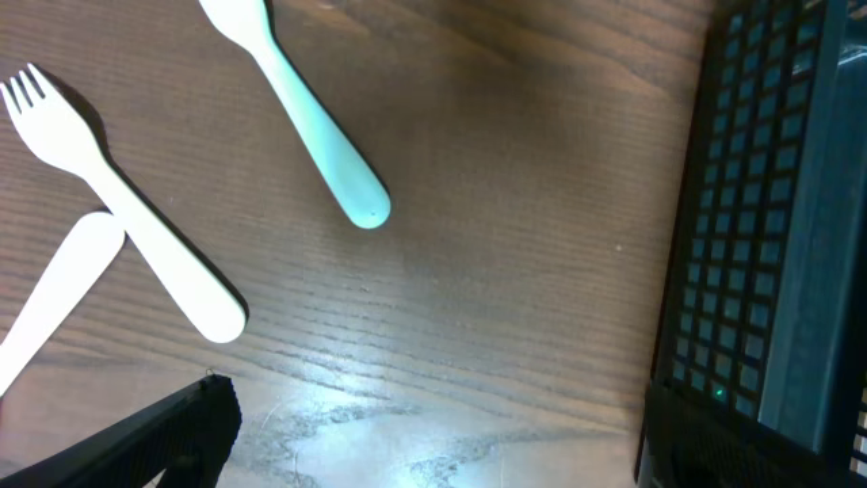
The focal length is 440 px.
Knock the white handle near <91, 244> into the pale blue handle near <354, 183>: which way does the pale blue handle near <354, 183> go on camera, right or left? Right
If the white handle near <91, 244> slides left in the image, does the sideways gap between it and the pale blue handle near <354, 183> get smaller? No
